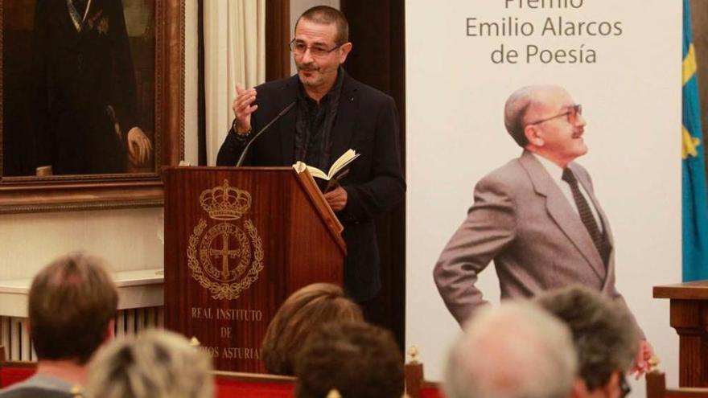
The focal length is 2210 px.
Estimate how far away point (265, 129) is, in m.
8.612
